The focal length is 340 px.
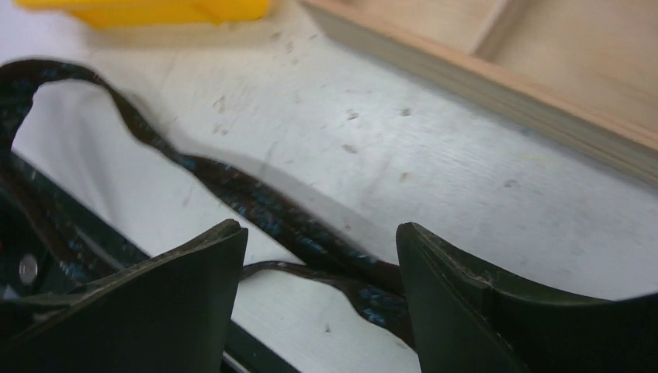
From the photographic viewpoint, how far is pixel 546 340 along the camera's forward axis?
52 millimetres

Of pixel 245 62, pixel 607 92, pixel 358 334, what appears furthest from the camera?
pixel 245 62

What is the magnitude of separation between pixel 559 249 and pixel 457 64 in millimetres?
117

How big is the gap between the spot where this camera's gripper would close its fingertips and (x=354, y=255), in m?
0.08

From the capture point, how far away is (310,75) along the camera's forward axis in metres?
0.25

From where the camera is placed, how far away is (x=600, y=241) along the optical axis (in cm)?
17.9

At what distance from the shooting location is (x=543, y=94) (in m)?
0.15

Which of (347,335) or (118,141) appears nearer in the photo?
(347,335)

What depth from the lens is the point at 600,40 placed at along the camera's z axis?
7.24 inches

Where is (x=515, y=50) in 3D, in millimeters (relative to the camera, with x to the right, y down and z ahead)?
(113, -81, 199)

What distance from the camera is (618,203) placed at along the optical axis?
6.99 inches

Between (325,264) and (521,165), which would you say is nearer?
(521,165)

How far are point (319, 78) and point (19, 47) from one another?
40.4 cm

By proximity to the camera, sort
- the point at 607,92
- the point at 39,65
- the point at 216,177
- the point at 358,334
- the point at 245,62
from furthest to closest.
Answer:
the point at 39,65 > the point at 245,62 > the point at 216,177 > the point at 358,334 > the point at 607,92

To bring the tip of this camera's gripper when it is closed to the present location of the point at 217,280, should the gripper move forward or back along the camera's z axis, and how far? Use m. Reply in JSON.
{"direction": "back", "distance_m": 0.036}

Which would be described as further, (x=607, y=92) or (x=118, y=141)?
(x=118, y=141)

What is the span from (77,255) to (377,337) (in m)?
0.28

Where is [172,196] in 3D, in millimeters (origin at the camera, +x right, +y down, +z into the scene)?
(-134, 10, 292)

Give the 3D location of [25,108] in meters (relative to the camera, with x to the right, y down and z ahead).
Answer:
(-0.280, -0.072, 0.309)

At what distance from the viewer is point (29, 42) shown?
39.4cm

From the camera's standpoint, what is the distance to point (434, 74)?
0.659ft

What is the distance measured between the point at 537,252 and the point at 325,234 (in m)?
0.13

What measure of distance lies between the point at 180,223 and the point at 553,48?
29.5 cm

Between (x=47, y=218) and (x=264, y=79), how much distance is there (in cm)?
27.2

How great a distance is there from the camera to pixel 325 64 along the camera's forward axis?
24.8cm

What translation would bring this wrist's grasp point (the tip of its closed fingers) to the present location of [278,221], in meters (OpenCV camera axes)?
(-0.030, 0.006, 0.085)

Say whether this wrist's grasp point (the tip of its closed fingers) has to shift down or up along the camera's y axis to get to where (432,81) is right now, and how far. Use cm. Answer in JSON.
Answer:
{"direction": "up", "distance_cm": 8.4}
